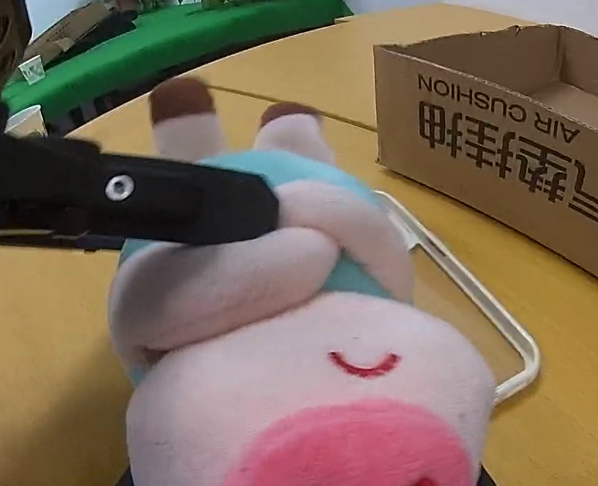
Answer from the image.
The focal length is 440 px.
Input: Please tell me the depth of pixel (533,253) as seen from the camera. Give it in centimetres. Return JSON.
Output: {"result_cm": 25.7}
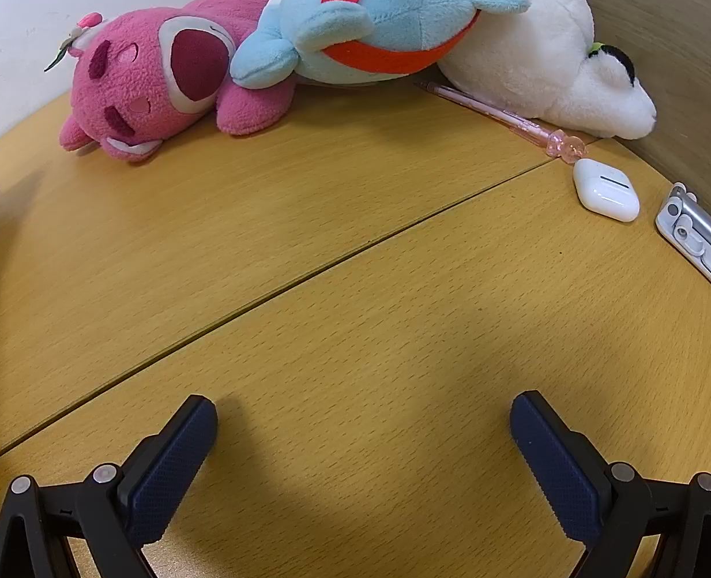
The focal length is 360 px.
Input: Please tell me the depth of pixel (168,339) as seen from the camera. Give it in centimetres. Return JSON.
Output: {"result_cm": 14.7}
